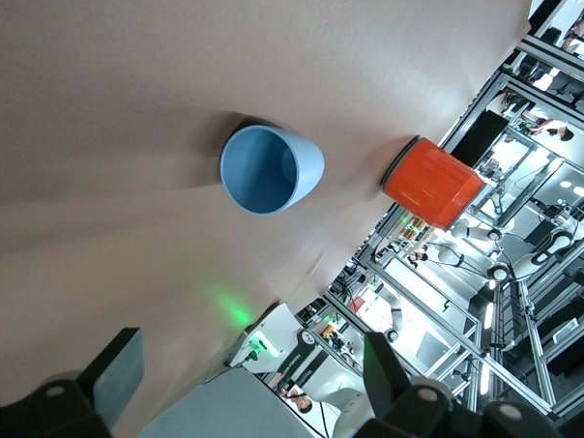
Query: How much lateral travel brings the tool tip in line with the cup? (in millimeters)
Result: Right by 2 mm
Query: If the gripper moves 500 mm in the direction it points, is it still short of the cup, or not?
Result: No
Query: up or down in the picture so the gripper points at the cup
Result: Up
